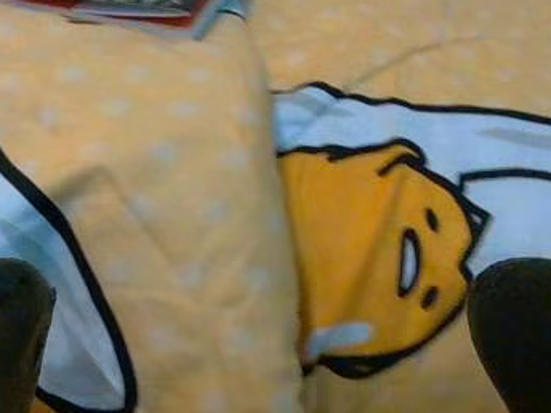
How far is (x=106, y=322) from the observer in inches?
9.55

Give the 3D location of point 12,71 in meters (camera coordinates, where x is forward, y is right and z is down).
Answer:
(0.286, -0.120, -0.061)

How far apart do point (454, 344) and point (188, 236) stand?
15.0 cm

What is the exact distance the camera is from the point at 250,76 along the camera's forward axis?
0.309 metres

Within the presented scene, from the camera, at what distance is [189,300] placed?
0.243 meters

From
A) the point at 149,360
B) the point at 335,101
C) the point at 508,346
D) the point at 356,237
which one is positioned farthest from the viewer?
the point at 335,101

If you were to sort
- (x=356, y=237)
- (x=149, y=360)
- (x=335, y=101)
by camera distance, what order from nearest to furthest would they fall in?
(x=149, y=360) < (x=356, y=237) < (x=335, y=101)

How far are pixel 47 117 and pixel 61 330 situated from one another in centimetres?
8.9

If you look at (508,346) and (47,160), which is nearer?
(508,346)

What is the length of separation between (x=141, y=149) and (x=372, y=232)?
12.4cm

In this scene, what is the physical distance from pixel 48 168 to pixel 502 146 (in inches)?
9.51

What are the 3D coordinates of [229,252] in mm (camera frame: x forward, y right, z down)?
(250, -18, 18)

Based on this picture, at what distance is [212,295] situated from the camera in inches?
9.62

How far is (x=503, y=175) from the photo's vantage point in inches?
13.91

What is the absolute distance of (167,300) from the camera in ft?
0.793

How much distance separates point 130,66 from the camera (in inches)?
11.62

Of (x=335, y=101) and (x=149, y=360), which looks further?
(x=335, y=101)

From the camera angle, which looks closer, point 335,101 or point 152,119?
point 152,119

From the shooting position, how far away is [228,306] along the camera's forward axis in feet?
0.804

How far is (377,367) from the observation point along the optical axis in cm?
31.2

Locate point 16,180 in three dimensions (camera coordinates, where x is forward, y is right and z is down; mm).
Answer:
(246, -101, -10)

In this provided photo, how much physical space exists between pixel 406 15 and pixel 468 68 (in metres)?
0.063

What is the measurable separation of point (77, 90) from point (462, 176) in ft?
0.651
